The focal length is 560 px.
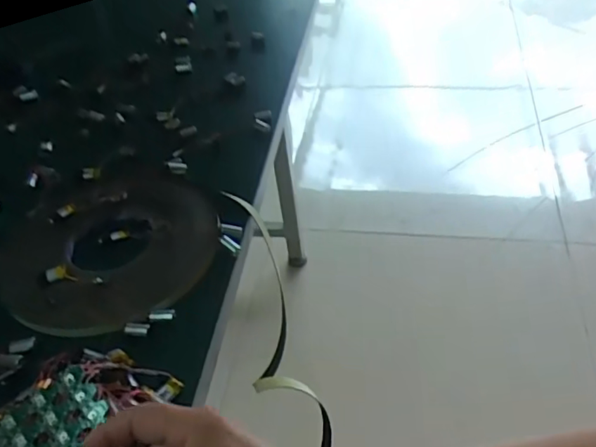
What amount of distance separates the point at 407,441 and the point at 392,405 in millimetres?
133

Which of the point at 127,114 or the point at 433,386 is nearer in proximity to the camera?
the point at 127,114

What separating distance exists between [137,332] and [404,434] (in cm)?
151.5

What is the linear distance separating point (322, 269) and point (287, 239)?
0.24 metres

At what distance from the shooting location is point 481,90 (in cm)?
202.7

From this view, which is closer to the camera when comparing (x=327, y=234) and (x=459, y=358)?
(x=327, y=234)

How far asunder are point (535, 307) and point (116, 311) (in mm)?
1357

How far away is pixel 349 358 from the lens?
1702 millimetres

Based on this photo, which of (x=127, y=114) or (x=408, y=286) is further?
(x=408, y=286)

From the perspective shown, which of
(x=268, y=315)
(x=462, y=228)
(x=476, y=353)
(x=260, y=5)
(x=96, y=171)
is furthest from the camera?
(x=476, y=353)

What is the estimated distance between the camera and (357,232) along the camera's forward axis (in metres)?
1.50

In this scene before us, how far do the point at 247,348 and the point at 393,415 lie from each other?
689 millimetres

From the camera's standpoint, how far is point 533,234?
55.52 inches

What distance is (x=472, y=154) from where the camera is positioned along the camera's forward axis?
260.1cm

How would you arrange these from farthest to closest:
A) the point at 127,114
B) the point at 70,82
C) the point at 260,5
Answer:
the point at 260,5 > the point at 70,82 > the point at 127,114

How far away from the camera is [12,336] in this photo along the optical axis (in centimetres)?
44.9

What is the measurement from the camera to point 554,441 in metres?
0.30

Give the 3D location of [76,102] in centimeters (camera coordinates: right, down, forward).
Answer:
(-27.7, -15.1, 71.4)

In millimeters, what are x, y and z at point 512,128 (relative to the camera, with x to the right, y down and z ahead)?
(929, -413, 2369)

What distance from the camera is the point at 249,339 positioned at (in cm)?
128.9

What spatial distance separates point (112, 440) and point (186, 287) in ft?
0.58

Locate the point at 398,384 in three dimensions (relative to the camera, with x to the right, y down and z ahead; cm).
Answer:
(31.3, 49.9, 171.2)

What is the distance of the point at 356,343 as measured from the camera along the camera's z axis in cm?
168.2
